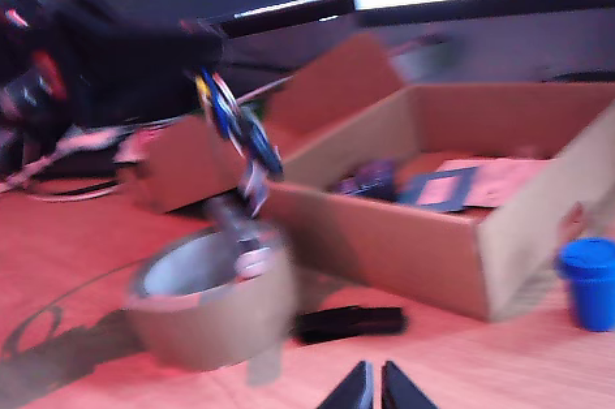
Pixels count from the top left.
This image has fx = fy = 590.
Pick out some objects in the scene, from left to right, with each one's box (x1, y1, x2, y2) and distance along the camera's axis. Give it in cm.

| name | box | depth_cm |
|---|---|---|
| beige tape roll | [126, 224, 297, 371] | 34.9 |
| black plastic object | [294, 306, 407, 344] | 36.3 |
| black plastic object | [332, 160, 397, 202] | 48.0 |
| blue card | [399, 167, 477, 212] | 49.2 |
| pink paper | [439, 158, 547, 208] | 48.5 |

